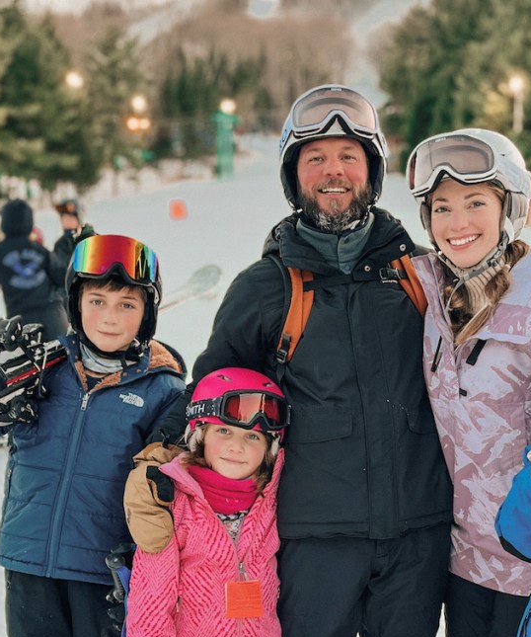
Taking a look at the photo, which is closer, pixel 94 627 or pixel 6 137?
pixel 94 627

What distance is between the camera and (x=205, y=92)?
5514 cm

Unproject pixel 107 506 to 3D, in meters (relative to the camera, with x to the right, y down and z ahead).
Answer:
(-0.46, 0.55, 2.53)

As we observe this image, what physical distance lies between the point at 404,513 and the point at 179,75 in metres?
57.2

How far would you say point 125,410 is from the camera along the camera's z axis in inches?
102

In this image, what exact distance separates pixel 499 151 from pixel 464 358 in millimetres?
602

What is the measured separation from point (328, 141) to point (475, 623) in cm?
146

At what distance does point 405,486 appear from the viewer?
231 cm

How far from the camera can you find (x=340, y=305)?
2439mm

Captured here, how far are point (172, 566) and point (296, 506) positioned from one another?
0.37 m

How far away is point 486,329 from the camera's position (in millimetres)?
2258

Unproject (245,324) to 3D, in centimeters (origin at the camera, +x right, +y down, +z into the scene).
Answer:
(-6, 2, 251)

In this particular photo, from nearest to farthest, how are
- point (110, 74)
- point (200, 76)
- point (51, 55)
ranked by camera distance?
point (51, 55) < point (110, 74) < point (200, 76)

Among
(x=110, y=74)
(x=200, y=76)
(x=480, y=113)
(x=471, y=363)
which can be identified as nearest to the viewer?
(x=471, y=363)

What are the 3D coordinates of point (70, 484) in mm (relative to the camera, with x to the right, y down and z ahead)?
(-560, 482, 2537)

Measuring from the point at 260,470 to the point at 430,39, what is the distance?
4088 centimetres

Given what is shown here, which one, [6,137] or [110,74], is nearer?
[6,137]

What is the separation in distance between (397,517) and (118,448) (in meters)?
0.84

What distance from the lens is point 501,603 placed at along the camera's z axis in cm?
224

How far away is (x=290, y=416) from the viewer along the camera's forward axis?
2.41 meters

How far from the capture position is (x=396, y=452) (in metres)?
2.33

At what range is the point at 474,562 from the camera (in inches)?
89.7
